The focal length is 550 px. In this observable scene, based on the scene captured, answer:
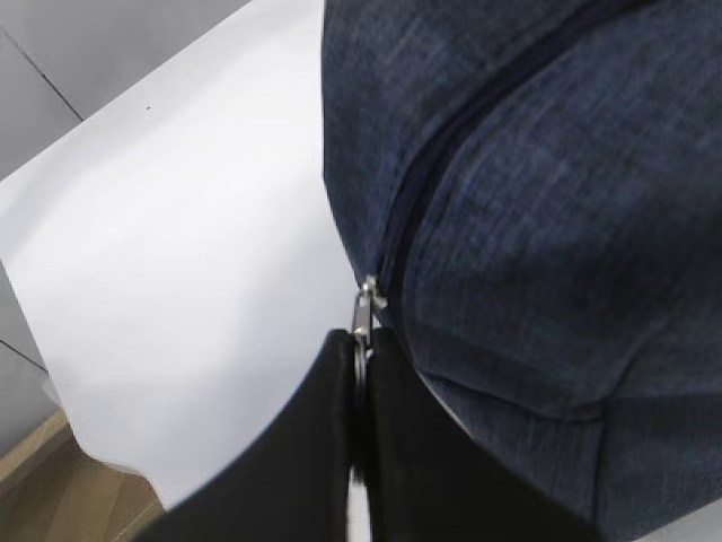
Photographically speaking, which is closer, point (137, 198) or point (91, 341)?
point (91, 341)

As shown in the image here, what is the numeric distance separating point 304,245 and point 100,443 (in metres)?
0.173

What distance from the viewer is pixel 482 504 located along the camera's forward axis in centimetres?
6.2

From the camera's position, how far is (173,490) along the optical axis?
294 millimetres

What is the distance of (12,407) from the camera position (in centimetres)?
111.4

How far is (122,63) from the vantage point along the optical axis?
702 millimetres

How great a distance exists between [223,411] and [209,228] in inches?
6.63

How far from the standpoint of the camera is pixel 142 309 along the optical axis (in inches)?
15.82

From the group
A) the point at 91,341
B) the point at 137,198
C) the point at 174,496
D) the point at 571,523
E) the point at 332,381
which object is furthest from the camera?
the point at 137,198

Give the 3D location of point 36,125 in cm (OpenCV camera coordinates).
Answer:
(-41.4, -15.8, 70.8)

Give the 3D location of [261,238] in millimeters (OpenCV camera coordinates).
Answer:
(-75, -8, 403)

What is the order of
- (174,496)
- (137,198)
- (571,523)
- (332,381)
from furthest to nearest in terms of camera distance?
(137,198) > (174,496) > (332,381) > (571,523)

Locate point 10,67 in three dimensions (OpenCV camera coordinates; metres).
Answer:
(-0.415, -0.215, 0.655)

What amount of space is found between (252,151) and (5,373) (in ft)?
2.849

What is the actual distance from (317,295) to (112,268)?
8.16 inches

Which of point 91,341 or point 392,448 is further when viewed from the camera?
point 91,341

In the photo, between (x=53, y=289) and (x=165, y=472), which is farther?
(x=53, y=289)

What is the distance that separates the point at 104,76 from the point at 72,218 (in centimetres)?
25.5

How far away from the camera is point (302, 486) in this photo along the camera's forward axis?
6.7 centimetres

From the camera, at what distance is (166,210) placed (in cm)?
47.9

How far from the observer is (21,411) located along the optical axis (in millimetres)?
1133

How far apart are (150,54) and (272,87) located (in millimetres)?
253

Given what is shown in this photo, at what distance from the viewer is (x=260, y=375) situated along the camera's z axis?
1.055 ft
